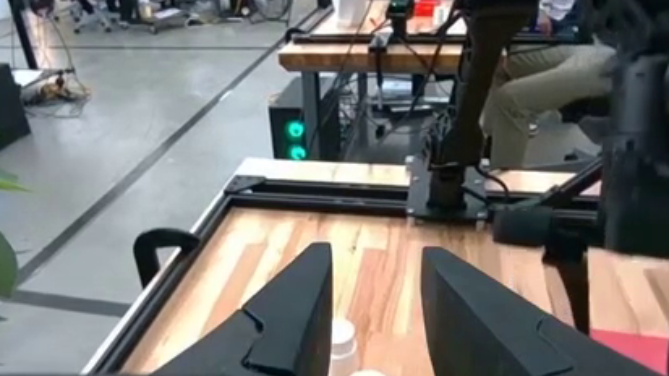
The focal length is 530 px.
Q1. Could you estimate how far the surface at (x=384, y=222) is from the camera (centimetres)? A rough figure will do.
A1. around 85 cm

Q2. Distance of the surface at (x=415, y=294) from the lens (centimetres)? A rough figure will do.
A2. around 70 cm

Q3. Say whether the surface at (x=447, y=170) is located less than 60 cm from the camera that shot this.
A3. no

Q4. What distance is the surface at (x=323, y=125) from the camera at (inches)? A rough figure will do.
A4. around 87 in

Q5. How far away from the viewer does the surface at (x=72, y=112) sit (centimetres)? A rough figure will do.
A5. around 398 cm

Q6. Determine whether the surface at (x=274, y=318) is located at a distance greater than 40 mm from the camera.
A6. yes

